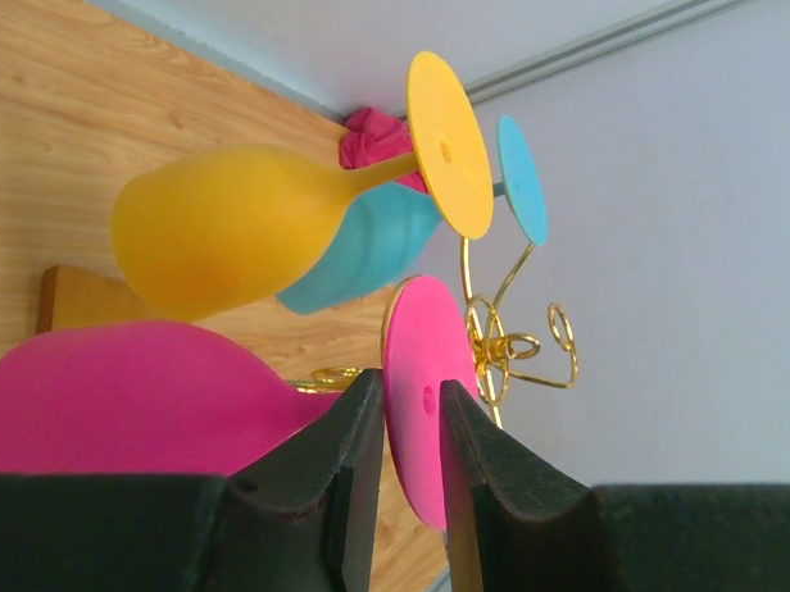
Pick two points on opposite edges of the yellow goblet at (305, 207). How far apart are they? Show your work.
Physical size ~ 18.4 cm
Endpoints: (130, 284), (479, 132)
Size in the image = sqrt((479 - 130)**2 + (284 - 132)**2) = 381 px
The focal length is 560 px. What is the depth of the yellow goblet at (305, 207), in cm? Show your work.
Distance from the camera = focal length * physical size / size in the image = 560 * 18.4 / 381 = 27.0 cm
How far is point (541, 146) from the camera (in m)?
0.853
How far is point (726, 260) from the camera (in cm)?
74.8
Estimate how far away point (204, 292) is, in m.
0.269
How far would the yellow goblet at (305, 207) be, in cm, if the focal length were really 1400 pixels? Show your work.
Distance from the camera = focal length * physical size / size in the image = 1400 * 18.4 / 381 = 67.6 cm
